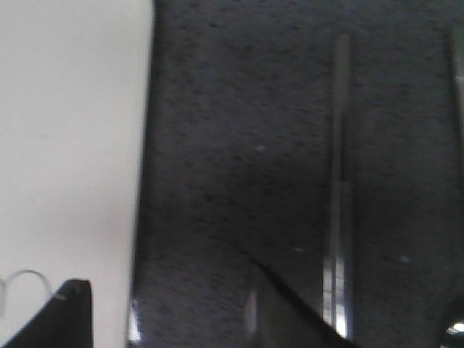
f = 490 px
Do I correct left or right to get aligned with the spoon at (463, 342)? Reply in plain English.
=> Right, judging by the image.
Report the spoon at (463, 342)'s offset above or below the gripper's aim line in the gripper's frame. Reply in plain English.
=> The gripper should go 9.1cm down.
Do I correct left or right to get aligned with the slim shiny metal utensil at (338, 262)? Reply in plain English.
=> Right, judging by the image.
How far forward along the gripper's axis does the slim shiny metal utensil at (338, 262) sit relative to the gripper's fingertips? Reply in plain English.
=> Looks like 11.8cm.
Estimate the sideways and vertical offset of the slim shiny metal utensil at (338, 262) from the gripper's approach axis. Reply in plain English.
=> Move the gripper 8.3cm right and 5.5cm down.
